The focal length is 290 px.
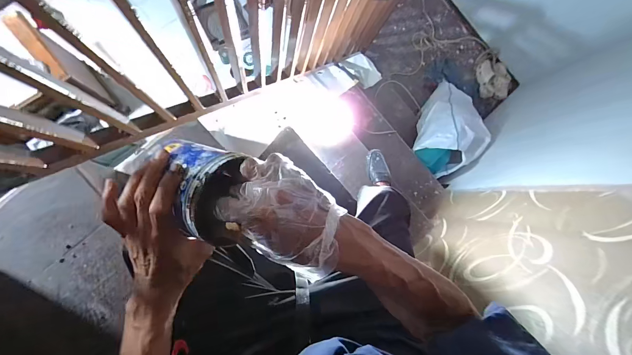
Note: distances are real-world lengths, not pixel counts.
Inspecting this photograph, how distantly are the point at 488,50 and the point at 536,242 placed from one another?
5.736 feet

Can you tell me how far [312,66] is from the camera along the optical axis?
1155 mm

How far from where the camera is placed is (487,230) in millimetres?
1041

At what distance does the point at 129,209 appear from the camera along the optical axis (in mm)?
325

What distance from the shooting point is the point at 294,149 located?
0.996m

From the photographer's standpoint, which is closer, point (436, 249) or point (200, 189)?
point (200, 189)

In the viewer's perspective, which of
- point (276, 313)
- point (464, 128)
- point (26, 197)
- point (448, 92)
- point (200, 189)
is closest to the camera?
point (200, 189)

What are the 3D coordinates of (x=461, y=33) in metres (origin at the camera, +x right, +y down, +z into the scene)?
(1.051, -1.041, 2.074)

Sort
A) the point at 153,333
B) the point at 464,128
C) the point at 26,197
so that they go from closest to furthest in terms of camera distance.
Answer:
the point at 153,333
the point at 26,197
the point at 464,128

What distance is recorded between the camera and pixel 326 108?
1.202 metres

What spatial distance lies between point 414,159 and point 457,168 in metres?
0.236

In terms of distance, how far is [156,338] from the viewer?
1.124 feet

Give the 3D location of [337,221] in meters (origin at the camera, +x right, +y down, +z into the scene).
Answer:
(0.022, 0.044, 0.284)

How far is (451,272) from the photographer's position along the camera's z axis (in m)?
0.951

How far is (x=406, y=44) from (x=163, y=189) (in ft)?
7.107

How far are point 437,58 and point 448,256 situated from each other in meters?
1.564

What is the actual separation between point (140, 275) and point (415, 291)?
0.326 metres

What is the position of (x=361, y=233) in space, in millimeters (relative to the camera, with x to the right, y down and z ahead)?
(47, 58, 300)

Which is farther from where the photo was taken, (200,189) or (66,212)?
(66,212)

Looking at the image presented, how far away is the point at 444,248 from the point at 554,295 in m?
0.473

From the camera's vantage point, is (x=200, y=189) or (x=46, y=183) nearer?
(x=200, y=189)

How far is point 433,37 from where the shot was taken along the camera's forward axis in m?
2.090

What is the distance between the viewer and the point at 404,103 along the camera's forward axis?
6.038ft
